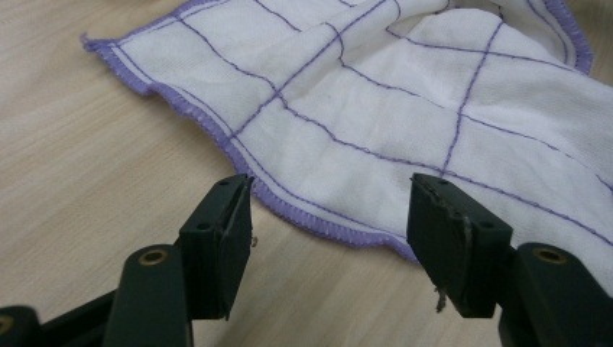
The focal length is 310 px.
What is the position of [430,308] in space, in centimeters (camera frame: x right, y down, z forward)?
(4.8, 5.2, 12.1)

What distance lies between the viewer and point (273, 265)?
11.9cm

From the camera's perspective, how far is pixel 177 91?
14.5 centimetres

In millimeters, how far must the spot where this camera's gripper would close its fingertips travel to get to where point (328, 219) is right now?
21

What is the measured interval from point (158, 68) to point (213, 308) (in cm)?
12.9

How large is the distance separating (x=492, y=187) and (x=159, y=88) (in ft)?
0.531

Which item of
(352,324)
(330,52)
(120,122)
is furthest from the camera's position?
(330,52)

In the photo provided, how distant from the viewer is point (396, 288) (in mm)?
122

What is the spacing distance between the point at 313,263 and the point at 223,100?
0.284 ft

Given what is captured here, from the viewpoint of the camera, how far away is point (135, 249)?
0.113 metres

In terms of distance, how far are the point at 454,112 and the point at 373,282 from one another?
0.343 ft

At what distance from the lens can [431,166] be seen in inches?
5.92

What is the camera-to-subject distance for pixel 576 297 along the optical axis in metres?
0.053

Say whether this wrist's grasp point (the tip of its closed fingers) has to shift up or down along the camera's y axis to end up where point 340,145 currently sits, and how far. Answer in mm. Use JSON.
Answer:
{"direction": "up", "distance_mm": 21}

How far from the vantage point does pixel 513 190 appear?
149 mm

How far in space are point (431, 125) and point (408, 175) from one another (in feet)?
0.114

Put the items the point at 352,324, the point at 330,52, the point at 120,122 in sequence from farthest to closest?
the point at 330,52
the point at 120,122
the point at 352,324

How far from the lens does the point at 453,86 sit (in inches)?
7.02

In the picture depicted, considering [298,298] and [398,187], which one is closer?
[298,298]

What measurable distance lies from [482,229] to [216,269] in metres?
0.057

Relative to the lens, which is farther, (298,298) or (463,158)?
(463,158)

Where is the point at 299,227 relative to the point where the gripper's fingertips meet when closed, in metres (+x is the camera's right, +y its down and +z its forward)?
(-0.012, 0.014, 0.014)

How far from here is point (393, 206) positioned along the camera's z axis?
0.139m

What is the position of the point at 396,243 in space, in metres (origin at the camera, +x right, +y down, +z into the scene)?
(0.037, 0.029, 0.129)

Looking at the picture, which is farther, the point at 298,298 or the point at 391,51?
the point at 391,51

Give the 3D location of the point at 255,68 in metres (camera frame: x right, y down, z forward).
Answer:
(-0.027, -0.055, 0.163)

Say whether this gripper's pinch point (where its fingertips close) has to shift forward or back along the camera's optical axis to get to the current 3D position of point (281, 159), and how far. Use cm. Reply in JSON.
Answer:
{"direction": "forward", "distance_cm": 2.7}
